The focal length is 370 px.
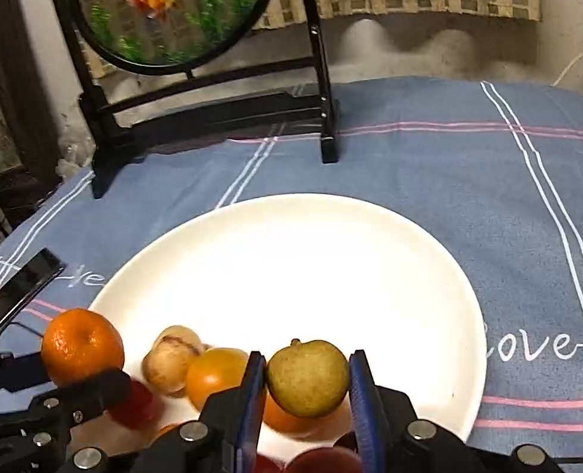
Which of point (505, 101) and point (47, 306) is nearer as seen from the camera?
point (47, 306)

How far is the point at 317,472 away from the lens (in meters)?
0.106

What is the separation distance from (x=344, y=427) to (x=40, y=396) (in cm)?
14.4

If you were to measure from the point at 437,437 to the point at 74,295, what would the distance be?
0.338 m

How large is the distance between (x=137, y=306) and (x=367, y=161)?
26.2 centimetres

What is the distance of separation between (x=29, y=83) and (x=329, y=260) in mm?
1582

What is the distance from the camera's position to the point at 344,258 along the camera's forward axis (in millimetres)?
252

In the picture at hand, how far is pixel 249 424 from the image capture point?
7.8 centimetres

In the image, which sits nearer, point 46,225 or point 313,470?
point 313,470

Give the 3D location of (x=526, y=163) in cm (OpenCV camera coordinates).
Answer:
(22.7, -7.7, 29.8)

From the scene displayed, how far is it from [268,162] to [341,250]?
207 millimetres

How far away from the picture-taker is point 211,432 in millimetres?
70

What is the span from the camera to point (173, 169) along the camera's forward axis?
0.457m

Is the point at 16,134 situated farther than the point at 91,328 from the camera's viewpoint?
Yes

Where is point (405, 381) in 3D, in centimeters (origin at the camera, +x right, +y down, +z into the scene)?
(6.0, 7.6, 17.4)

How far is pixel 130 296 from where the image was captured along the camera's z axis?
0.256 metres

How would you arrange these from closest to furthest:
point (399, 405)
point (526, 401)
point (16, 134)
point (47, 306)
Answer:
point (399, 405) < point (526, 401) < point (47, 306) < point (16, 134)

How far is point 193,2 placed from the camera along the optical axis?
0.372 metres

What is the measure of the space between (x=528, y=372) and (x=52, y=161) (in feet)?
5.619

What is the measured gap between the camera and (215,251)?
11.16 inches

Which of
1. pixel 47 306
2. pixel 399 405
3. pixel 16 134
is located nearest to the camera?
pixel 399 405

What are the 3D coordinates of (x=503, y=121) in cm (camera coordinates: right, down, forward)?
(24.8, -14.3, 36.6)

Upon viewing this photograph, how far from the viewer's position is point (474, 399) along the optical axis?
0.435ft
